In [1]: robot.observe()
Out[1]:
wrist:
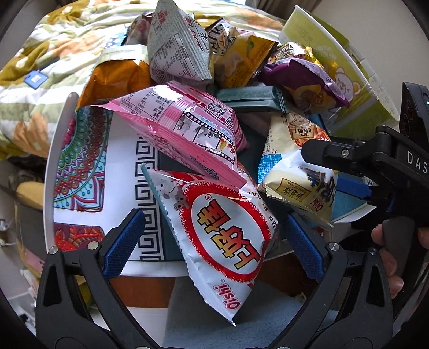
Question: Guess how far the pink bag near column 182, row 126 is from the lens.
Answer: Approximately 3.9 inches.

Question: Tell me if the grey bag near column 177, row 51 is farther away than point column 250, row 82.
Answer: No.

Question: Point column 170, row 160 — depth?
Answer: Approximately 6.6 inches.

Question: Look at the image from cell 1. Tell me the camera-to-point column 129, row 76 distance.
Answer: Somewhere near 5.3 inches.

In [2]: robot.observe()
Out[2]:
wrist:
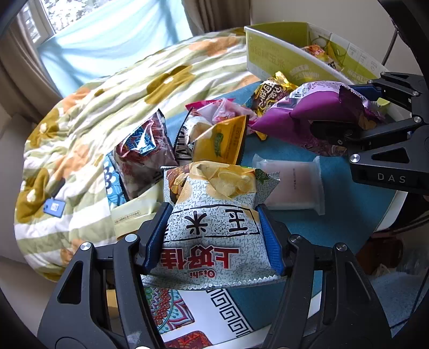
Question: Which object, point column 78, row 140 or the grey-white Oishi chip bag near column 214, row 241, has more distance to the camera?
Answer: I think point column 78, row 140.

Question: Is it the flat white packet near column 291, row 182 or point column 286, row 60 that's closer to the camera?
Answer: Pretty sure it's the flat white packet near column 291, row 182.

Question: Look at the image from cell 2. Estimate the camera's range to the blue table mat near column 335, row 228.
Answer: I'd say 6.7 inches.

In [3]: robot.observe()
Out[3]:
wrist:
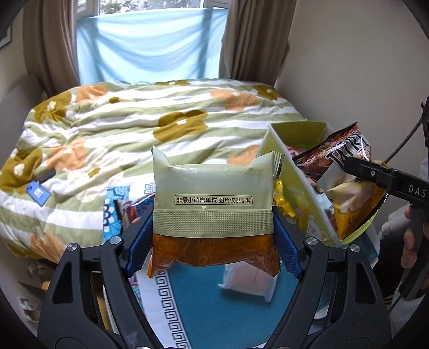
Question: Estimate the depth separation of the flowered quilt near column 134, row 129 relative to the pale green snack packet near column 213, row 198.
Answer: Approximately 23.9 inches.

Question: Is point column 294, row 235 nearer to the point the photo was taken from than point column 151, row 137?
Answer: Yes.

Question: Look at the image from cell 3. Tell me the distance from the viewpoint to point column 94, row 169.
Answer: Somewhere near 21.0 inches.

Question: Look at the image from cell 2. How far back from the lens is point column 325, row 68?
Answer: 6.3 inches.

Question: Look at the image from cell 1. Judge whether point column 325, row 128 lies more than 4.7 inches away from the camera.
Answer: Yes.

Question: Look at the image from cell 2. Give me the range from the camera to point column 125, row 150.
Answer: Around 7.9 inches.

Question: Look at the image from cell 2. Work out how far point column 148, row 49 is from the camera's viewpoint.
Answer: 39.5 inches or so.

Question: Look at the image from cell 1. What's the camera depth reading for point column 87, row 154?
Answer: It's roughly 5.6 inches from the lens.

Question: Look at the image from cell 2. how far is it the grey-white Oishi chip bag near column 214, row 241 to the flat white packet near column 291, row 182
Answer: About 5.7 inches apart.

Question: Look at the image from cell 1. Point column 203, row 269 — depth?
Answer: About 3.1 inches.

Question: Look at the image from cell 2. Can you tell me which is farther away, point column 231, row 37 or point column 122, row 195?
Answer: Point column 231, row 37, I'd say.

